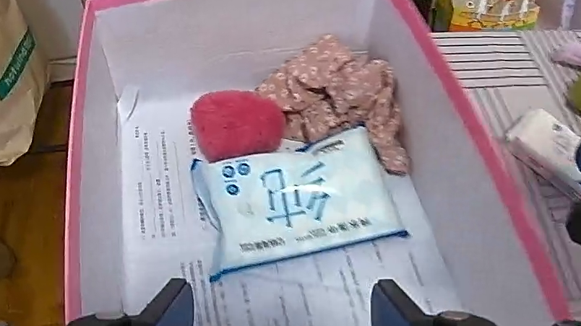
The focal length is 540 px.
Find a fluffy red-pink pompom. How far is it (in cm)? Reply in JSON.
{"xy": [234, 125], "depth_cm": 35.4}
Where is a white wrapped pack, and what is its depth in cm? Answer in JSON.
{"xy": [545, 146], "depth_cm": 36.2}
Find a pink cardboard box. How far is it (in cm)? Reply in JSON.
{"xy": [76, 182], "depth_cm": 24.8}
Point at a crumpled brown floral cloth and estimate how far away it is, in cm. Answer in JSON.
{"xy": [339, 89], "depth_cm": 36.1}
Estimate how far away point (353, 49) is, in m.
0.398
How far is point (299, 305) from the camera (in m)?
0.311
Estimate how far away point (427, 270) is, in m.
0.322
